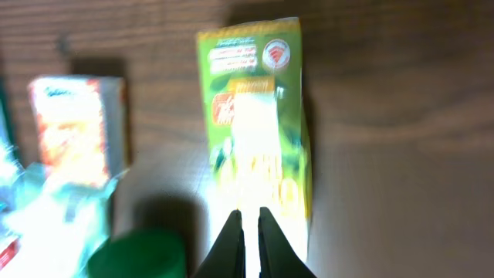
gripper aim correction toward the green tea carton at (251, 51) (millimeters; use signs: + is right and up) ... (+3, +58)
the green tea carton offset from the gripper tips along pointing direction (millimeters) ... 66
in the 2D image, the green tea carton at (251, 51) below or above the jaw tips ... above
